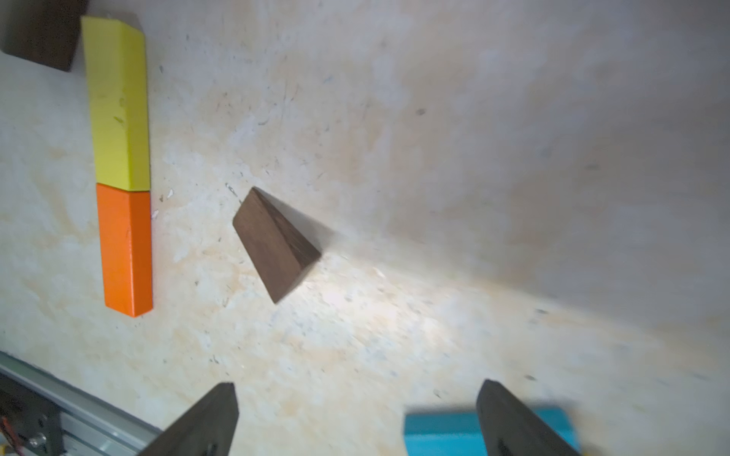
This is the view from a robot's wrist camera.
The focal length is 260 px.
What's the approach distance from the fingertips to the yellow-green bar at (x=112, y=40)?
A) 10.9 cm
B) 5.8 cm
A) 10.9 cm

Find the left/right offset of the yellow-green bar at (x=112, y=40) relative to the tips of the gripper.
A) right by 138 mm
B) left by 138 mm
B) left by 138 mm

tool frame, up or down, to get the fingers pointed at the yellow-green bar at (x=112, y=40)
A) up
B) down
A) up

